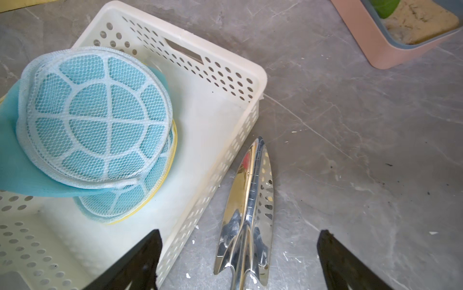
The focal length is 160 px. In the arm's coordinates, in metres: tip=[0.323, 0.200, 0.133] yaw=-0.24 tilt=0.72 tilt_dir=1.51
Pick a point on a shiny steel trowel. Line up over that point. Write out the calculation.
Shiny steel trowel: at (247, 201)
Spot straight below the gripper: (251, 212)
Error right in the image ≈ -0.004 m
Error up in the image ≈ 0.013 m
Image right, in the arm's axes = (cos(yaw), sin(yaw)) = (cos(-0.24), sin(-0.24)) = (0.971, -0.238)
Image up, in the arm's axes = (-sin(yaw), cos(yaw)) = (0.238, 0.971)
Move = error right × image right + error up × image up = -0.004 × (0.971, -0.238) + 0.013 × (0.238, 0.971) = (-0.001, 0.014) m
Target = tip + move = (0.323, 0.200) + (-0.001, 0.014) = (0.322, 0.214) m
Length of the move = √((-0.001)² + 0.014²) = 0.014 m
Lined up before the move (within 0.02 m)? 0.014 < 0.02, so yes
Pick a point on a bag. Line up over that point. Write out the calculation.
Bag: at (95, 120)
Spot straight below the gripper: (251, 212)
Error right in the image ≈ -0.205 m
Error up in the image ≈ 0.108 m
Image right, in the arm's axes = (cos(yaw), sin(yaw)) = (cos(-0.24), sin(-0.24)) = (0.971, -0.238)
Image up, in the arm's axes = (-sin(yaw), cos(yaw)) = (0.238, 0.971)
Move = error right × image right + error up × image up = -0.205 × (0.971, -0.238) + 0.108 × (0.238, 0.971) = (-0.173, 0.154) m
Target = tip + move = (0.323, 0.200) + (-0.173, 0.154) = (0.150, 0.354) m
Length of the move = √((-0.173)² + 0.154²) = 0.232 m
Lined up before the move (within 0.02 m)? 0.232 ≥ 0.02, so no
